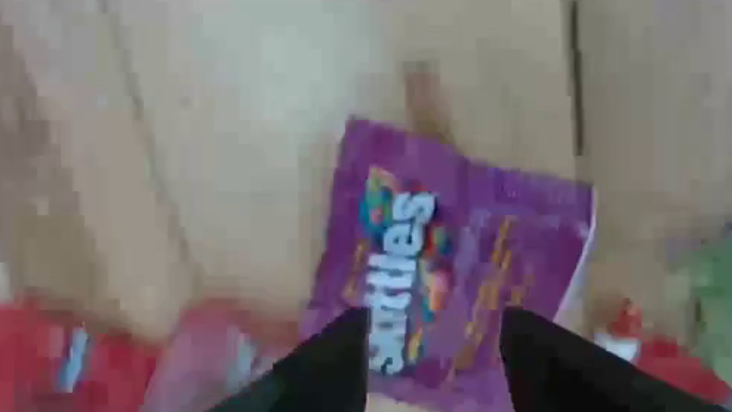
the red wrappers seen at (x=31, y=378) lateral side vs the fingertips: left
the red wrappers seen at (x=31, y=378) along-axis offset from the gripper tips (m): 0.034
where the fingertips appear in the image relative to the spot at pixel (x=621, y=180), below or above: below
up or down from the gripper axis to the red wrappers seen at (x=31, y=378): down
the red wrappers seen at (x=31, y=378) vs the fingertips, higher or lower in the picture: lower
